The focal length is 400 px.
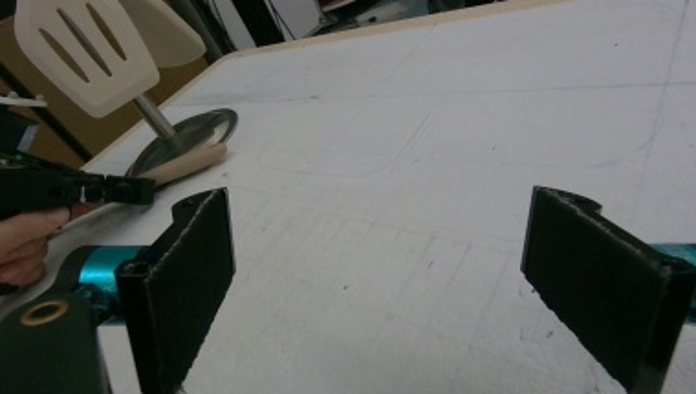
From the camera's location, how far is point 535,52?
0.294 meters

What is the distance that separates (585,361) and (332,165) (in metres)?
0.197

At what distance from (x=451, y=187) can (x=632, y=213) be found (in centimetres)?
8.4

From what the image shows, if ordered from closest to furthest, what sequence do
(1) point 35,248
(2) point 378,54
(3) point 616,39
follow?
(3) point 616,39, (1) point 35,248, (2) point 378,54

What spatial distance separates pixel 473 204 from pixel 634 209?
0.069 meters

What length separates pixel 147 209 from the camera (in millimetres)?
364

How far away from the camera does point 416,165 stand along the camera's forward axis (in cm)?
25.4

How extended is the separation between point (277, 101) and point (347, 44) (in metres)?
0.114

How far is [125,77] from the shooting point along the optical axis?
0.335 meters

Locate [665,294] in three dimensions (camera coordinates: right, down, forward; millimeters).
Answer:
(49, 15, 62)

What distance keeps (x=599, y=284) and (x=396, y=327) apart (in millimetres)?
113

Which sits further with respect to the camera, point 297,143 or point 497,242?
point 297,143

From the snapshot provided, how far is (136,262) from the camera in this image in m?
0.070

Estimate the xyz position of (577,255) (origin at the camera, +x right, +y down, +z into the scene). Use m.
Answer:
(0.047, 0.012, 0.082)

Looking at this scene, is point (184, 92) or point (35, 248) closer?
point (35, 248)

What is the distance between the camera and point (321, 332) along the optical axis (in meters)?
0.191

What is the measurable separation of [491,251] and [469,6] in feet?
5.116

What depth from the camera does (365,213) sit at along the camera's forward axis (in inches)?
9.43

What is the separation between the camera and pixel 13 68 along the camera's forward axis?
1.504m

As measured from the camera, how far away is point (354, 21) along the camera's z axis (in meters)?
2.731

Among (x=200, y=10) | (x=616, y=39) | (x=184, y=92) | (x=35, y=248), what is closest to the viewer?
(x=616, y=39)

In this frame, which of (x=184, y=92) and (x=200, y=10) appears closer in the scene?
(x=184, y=92)

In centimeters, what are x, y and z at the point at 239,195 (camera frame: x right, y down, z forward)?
(-8.7, -0.1, 31.7)
